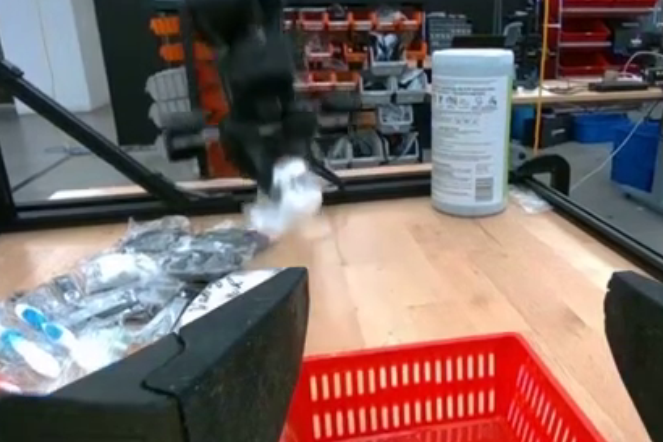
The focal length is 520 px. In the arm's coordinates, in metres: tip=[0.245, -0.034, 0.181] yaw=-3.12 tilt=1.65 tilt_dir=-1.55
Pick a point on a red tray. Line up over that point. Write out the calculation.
Red tray: at (432, 397)
Spot straight below the gripper: below the image
Error right in the image ~ 0.003 m
Error up in the image ~ 0.179 m
Image right, in the arm's axes = (cos(yaw), sin(yaw)) = (cos(-3.12), sin(-3.12)) = (-1.000, -0.022)
Image up, in the arm's axes = (-sin(yaw), cos(yaw)) = (0.022, -1.000)
Move = error right * image right + error up * image up = 0.003 * (-1.000, -0.022) + 0.179 * (0.022, -1.000) = (0.001, -0.179) m
Target = tip + move = (0.245, -0.034) + (0.001, -0.179) = (0.246, -0.213) m
Length of the move = sqrt(0.001**2 + (-0.179)**2) = 0.179 m
Lined up before moving (within 0.02 m)? 0.179 >= 0.02, so no
